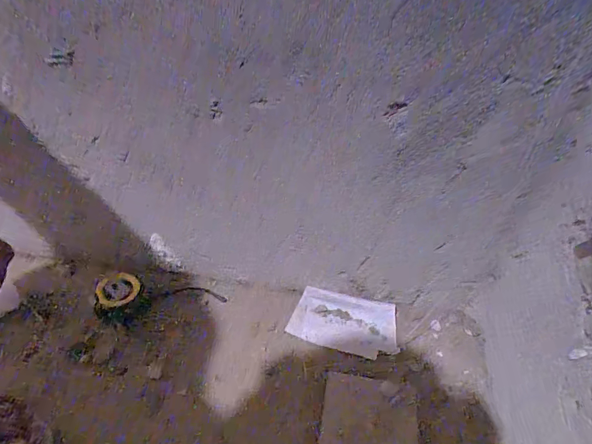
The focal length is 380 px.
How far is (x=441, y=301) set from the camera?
20.82 inches

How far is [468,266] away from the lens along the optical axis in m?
0.498

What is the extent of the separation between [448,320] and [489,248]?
0.121m

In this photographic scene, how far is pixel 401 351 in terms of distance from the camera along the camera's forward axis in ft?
1.681

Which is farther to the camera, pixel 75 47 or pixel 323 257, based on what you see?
pixel 323 257

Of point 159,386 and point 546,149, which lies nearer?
point 546,149

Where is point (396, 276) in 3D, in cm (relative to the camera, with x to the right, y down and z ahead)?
(13.8, 7.4, 52.6)

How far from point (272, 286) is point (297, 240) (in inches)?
3.63

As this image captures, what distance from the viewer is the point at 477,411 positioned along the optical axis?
44.7 cm

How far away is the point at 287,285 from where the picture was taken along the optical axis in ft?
1.827

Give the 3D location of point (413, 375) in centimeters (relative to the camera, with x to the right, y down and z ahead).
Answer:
(15.0, 19.5, 49.0)

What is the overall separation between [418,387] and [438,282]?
0.451ft

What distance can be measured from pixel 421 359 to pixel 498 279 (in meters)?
0.143

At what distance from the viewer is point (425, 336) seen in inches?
20.64

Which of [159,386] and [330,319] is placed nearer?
[159,386]

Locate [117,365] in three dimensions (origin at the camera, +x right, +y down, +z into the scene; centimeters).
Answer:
(-21.2, 17.0, 45.8)

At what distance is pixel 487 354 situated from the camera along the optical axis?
0.488 m

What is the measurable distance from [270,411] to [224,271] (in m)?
0.194

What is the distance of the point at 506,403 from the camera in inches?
17.22

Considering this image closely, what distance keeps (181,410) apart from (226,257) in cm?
19.8

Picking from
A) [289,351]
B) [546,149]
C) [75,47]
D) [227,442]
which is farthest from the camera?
[289,351]

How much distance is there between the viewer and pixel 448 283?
1.698 ft

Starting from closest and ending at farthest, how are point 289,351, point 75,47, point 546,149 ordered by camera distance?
point 75,47
point 546,149
point 289,351
